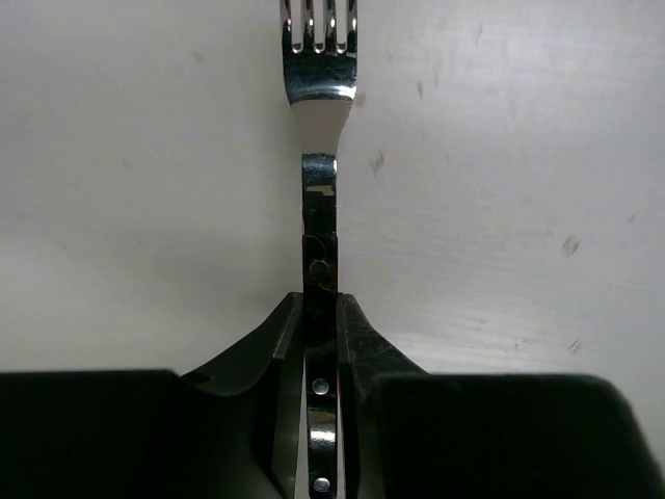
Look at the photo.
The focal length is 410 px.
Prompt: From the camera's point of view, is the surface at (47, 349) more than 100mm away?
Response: Yes.

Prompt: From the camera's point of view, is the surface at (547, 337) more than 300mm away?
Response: No.

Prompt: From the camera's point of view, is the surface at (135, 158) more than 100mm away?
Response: Yes.

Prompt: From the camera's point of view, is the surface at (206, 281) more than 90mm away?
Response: Yes.

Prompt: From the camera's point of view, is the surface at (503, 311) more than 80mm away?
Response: Yes.

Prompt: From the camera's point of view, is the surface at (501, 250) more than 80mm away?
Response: Yes.

